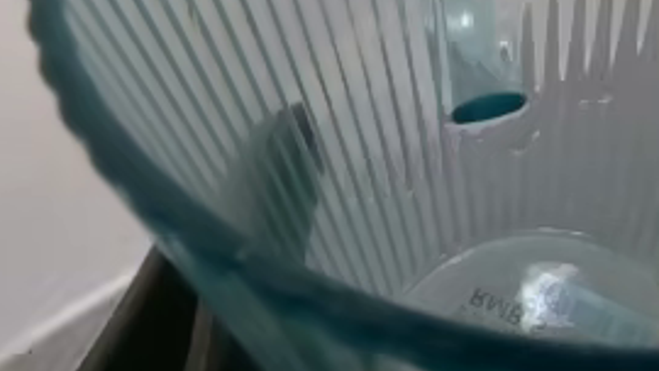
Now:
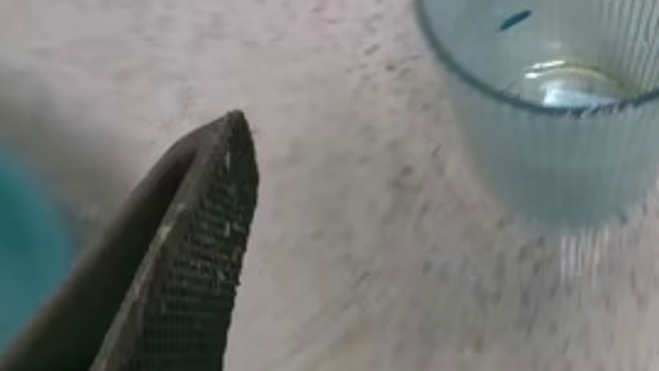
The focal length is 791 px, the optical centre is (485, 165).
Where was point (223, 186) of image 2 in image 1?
on the gripper
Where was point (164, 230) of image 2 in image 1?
on the gripper
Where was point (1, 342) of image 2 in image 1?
out of view
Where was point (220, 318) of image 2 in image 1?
on the gripper
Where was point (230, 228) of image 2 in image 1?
on the gripper
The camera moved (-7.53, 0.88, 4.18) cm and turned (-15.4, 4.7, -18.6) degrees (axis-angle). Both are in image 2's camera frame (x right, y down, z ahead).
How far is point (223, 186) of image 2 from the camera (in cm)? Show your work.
In image 1: it moves with the camera, so can't triangulate
Depth by eye ~ 10.7 cm
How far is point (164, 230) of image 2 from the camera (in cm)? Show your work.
In image 1: it moves with the camera, so can't triangulate
Depth by eye ~ 9.2 cm
